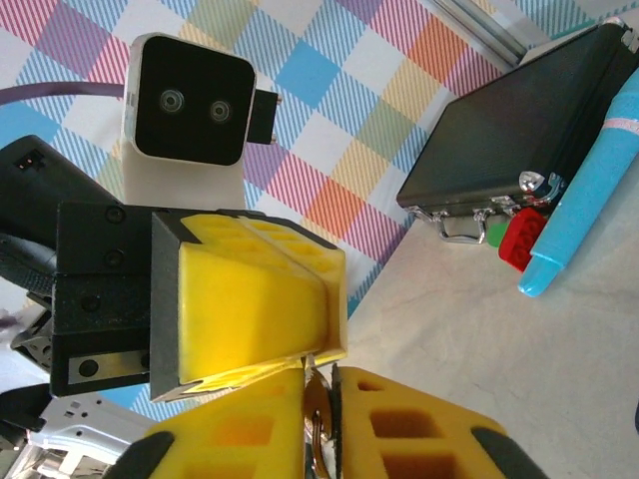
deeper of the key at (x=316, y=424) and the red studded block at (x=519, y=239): the red studded block
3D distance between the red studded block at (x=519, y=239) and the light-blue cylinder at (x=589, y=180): 3 inches
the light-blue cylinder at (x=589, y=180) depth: 14 inches
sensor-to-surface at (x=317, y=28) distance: 27 inches
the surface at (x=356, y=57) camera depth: 28 inches
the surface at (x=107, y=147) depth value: 27 inches
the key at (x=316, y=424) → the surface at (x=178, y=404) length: 30 inches
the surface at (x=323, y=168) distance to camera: 29 inches
